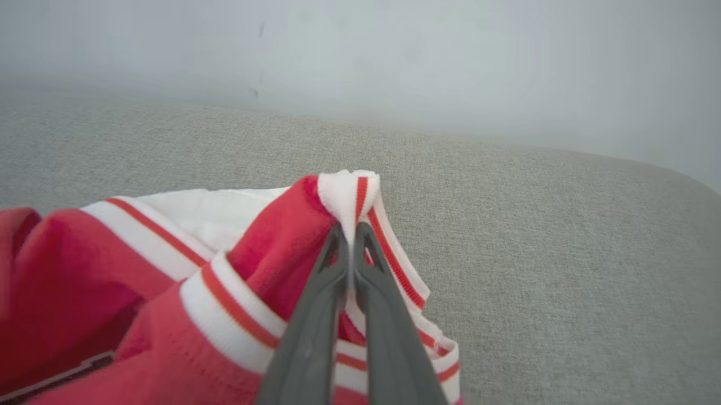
Taking depth into account, what's the distance between the surface at 662,77 and the surface at 380,34? Answer: 13.7 inches
is the camera less than 20 inches away from the surface at 423,235 Answer: yes
What's the z-distance of the surface at 380,34 from the camera? Answer: 12.2 inches
What's the camera's distance to the surface at 662,77? Answer: 12.4 inches
the surface at 506,250 vs the surface at 311,144, which is further away Answer: the surface at 311,144
Compute the depth of the surface at 479,376 in camera coordinates. Answer: 5.2 inches
